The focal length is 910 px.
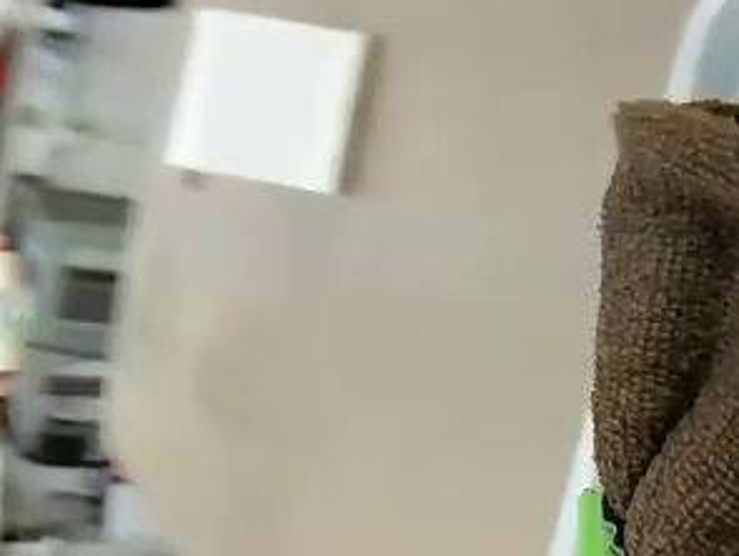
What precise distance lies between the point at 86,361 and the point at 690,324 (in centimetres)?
228.4

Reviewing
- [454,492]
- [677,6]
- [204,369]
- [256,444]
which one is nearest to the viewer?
[677,6]

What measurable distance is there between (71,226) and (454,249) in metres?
1.933

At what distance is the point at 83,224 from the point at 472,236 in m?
1.978

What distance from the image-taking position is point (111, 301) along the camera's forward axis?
231.5cm

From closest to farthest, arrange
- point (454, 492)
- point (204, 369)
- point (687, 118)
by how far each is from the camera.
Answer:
point (687, 118) → point (454, 492) → point (204, 369)

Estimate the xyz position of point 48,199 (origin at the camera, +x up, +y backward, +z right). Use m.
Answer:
(0.212, -2.376, -0.872)

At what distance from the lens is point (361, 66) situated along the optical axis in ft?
1.926

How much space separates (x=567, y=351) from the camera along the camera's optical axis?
1.294 feet

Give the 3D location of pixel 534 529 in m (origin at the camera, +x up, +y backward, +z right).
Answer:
(-0.114, -0.396, 0.073)

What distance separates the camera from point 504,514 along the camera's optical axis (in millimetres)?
416

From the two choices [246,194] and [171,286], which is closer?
[246,194]

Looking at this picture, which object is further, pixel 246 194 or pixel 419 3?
pixel 246 194

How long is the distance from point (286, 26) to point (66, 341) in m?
1.812

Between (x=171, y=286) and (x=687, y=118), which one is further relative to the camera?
(x=171, y=286)

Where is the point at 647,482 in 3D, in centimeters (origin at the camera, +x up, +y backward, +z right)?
(-2.8, -11.8, 3.7)

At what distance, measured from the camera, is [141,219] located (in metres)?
0.974

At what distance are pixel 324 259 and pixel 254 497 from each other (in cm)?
18.5

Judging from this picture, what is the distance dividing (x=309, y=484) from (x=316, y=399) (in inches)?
2.18

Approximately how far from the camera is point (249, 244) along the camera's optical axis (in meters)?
0.710

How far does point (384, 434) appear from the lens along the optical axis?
0.510 m

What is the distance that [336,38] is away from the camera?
1.901 ft

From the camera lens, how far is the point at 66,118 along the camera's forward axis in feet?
10.844
